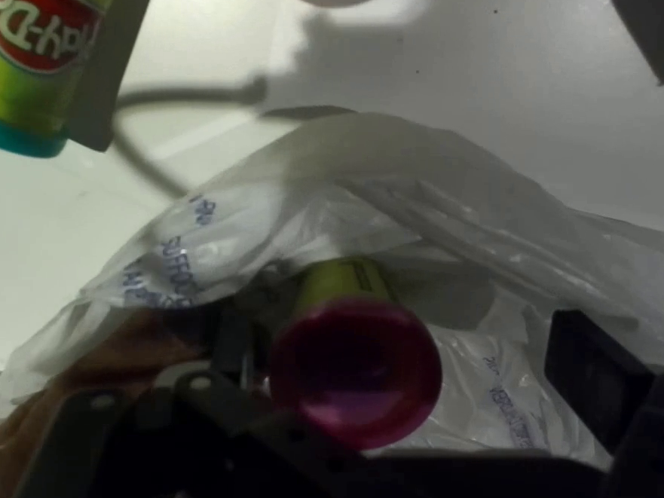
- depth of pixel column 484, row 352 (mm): 217
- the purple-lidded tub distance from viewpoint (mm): 167
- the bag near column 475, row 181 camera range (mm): 154
